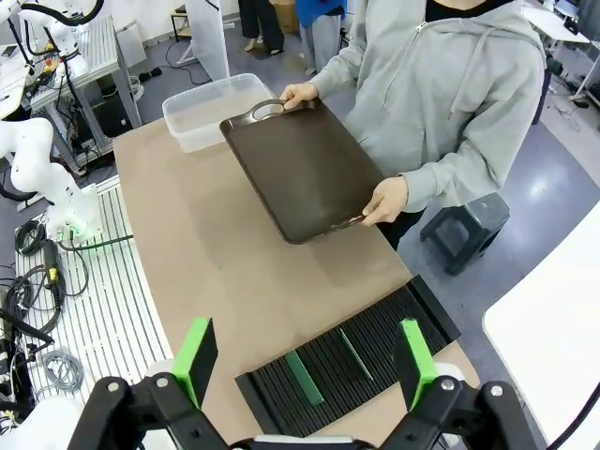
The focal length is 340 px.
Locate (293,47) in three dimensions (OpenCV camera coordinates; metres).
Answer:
(-0.056, -1.750, 2.802)

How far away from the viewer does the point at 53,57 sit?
1.514m

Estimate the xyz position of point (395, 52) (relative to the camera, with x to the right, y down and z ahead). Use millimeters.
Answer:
(202, -387, 619)

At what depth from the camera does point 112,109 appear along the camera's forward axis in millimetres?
2040

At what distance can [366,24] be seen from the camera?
681mm

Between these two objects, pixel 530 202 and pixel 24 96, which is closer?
pixel 24 96

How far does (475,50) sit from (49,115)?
2221 millimetres

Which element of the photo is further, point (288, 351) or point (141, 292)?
point (141, 292)

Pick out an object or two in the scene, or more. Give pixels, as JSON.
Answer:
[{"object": "rack", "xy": [394, 323]}]

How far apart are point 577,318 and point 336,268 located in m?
0.776

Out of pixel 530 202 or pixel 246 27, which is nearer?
pixel 530 202

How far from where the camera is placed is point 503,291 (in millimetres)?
1732

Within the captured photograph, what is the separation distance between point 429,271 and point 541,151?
1771 mm

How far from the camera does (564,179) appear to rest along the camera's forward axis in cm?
220.2

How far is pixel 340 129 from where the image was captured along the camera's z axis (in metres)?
0.816

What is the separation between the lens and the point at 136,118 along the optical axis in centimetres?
196.5

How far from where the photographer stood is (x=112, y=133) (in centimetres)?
200.9

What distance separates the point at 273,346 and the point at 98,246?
25.55 inches
